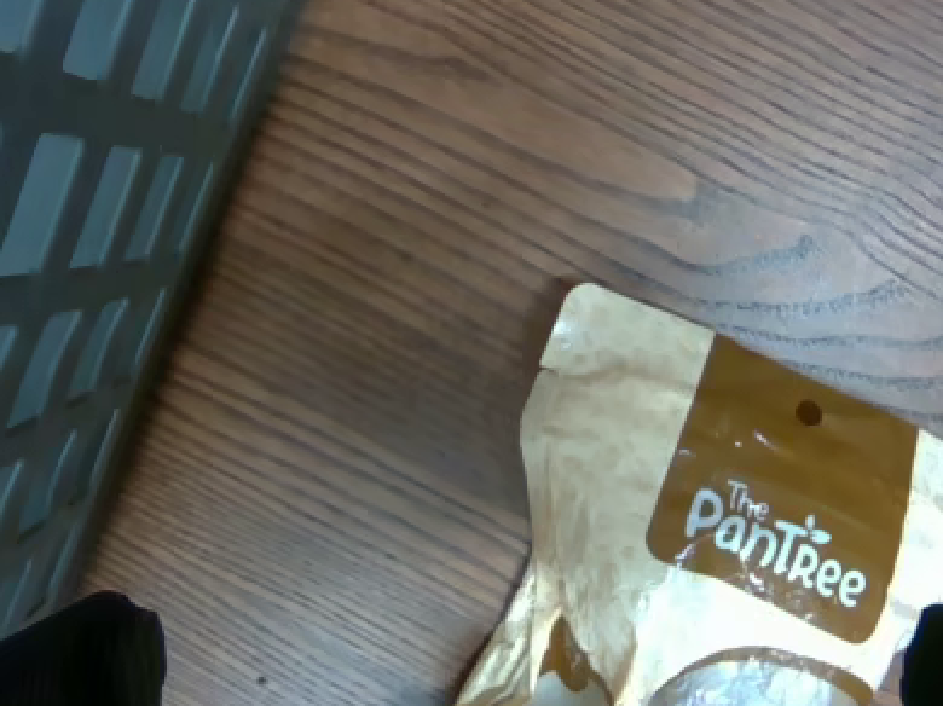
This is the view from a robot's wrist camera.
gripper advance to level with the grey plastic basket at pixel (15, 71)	1.9 inches
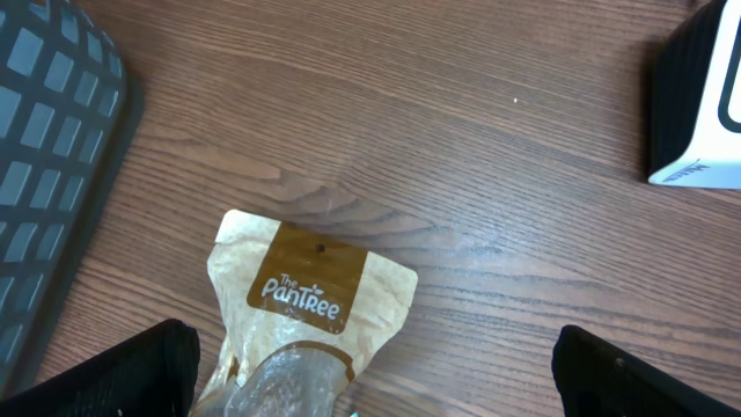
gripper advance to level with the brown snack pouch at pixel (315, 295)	5.1 inches
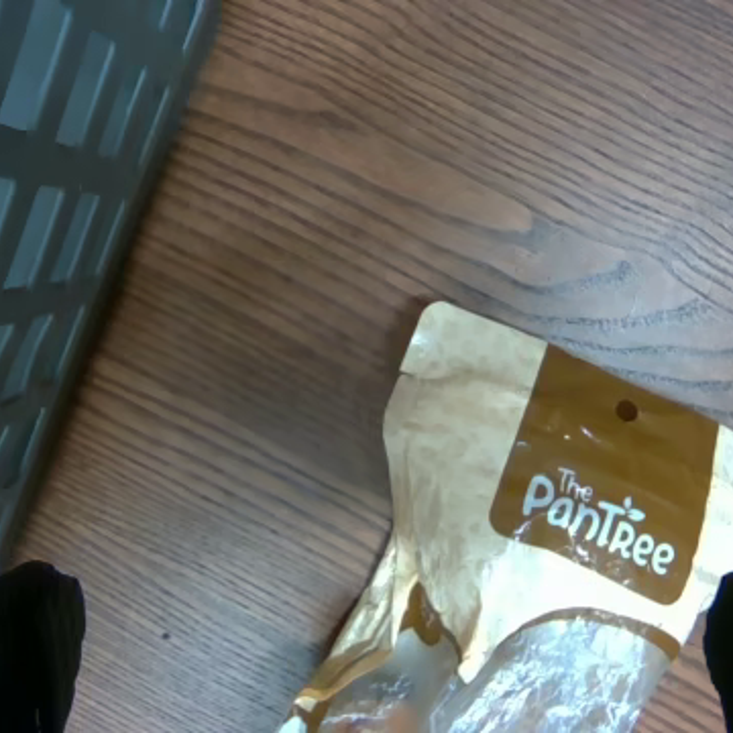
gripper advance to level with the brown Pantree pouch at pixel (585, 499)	3.9 inches
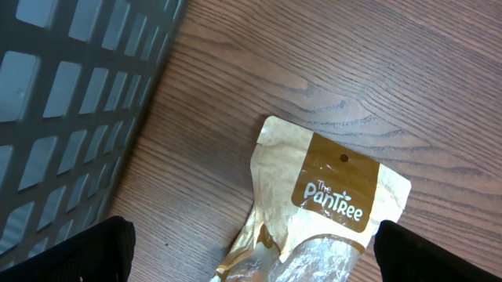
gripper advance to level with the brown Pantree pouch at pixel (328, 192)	3.9 inches
